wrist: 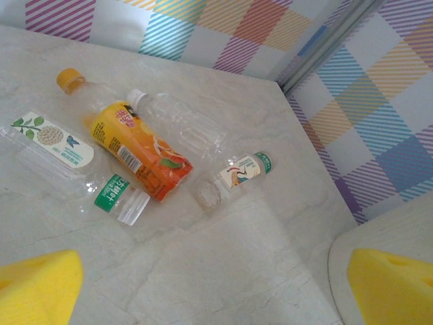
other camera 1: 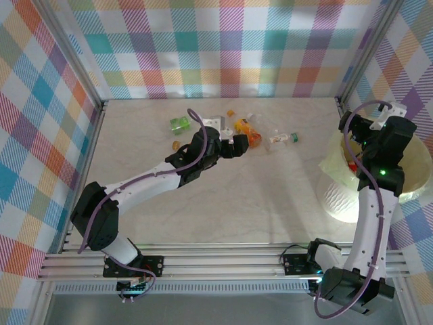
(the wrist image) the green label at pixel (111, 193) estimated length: 3.9 cm.
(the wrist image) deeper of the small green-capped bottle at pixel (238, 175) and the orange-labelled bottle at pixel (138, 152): The small green-capped bottle.
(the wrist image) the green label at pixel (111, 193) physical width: 1.8 cm.
